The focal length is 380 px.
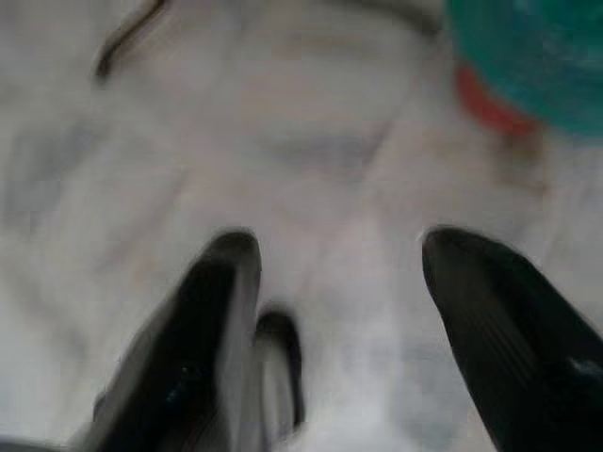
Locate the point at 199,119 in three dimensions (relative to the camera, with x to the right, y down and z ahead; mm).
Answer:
(-207, -206, 763)

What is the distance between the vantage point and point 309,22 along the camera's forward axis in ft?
2.65

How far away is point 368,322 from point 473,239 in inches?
21.41

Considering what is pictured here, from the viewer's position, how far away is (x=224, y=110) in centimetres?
76.6

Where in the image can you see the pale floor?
(283,142)

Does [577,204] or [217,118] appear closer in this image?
[577,204]

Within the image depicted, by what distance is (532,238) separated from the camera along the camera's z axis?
24.72 inches

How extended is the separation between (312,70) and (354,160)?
240 millimetres

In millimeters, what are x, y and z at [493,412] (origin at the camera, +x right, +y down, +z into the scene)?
(36, 36, 70)

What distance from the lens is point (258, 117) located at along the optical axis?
0.76 metres

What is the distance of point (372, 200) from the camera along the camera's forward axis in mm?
649

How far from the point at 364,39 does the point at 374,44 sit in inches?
1.01

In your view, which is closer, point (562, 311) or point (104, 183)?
point (562, 311)

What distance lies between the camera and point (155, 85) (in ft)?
2.56

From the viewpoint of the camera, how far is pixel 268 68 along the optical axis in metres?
0.79

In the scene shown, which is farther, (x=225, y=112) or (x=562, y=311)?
(x=225, y=112)

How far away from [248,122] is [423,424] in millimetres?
611

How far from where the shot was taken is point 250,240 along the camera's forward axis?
0.09 metres
